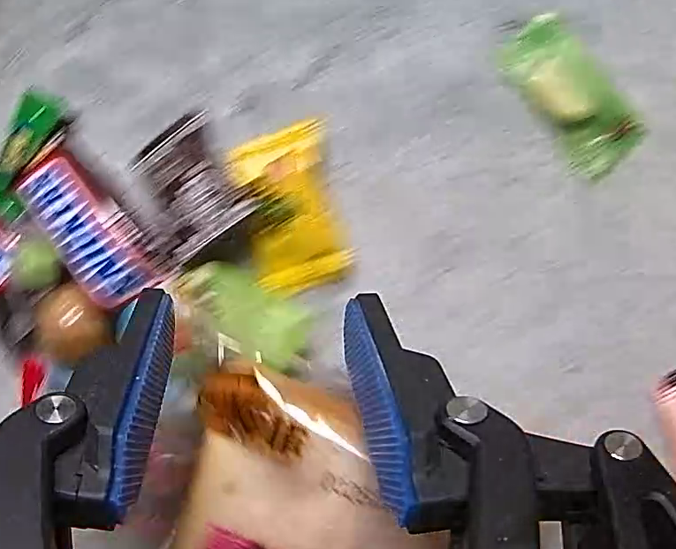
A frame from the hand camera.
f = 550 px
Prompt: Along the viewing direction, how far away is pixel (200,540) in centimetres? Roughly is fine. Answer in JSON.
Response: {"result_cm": 11}

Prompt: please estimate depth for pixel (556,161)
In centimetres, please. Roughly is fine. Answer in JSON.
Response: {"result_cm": 14}

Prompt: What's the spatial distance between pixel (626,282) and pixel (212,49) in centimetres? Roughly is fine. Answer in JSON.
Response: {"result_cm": 15}

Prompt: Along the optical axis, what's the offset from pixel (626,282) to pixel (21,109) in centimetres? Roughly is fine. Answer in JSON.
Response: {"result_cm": 4}

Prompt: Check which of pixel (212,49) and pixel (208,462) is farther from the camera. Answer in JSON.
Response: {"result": "pixel (212,49)"}

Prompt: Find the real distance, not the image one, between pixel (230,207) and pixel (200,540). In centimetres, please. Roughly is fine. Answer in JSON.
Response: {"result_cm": 9}

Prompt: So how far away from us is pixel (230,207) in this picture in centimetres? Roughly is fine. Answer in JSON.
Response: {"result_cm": 15}

